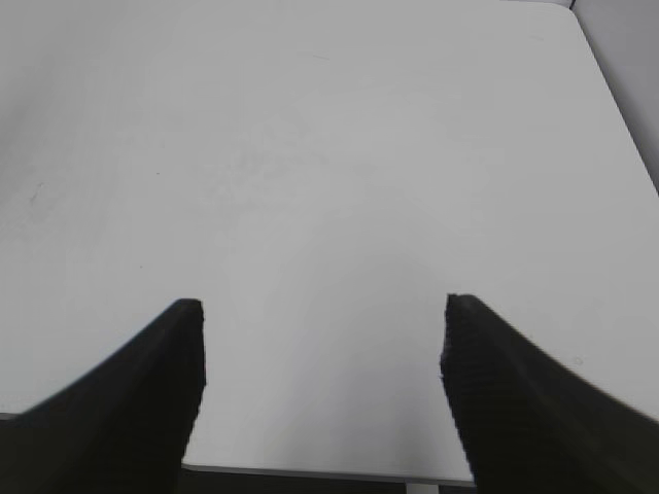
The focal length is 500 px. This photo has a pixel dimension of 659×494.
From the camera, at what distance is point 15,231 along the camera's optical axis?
42.7 cm

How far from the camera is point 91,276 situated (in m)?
0.402

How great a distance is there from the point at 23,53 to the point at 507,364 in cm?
66.4

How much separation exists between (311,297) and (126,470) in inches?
12.64

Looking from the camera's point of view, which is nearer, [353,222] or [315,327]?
[315,327]

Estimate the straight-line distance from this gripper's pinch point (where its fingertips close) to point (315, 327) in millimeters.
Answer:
265

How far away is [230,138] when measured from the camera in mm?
506

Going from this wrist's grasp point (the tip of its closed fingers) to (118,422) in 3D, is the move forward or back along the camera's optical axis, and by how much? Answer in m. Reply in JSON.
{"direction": "back", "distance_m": 0.047}

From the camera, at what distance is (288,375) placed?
35.8cm

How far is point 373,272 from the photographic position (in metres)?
0.413

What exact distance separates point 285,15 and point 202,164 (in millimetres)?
271

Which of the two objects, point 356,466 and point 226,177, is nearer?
point 356,466

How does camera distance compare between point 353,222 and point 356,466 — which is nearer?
point 356,466

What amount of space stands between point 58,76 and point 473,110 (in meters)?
0.451

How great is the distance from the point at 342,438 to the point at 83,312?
0.213 m

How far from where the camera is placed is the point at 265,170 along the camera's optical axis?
1.576 feet

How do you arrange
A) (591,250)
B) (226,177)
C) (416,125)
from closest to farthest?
(591,250) → (226,177) → (416,125)

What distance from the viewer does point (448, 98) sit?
1.816 ft

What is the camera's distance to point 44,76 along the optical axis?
0.556 metres

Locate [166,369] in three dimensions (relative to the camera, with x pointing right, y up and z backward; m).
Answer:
(-0.031, -0.026, -0.094)

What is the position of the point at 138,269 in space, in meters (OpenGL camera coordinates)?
(-0.156, -0.033, -0.408)

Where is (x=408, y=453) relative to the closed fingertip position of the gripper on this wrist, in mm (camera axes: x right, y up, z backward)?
(50, -121, -209)

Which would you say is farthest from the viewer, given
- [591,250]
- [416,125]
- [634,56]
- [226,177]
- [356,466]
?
[634,56]

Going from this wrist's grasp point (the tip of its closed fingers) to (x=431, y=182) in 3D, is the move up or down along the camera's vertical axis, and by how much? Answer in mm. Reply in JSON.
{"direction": "up", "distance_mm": 68}

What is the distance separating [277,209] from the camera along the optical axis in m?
0.451

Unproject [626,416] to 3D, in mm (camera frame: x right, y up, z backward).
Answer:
(42, -27, -72)

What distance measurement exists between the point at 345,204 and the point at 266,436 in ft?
0.685
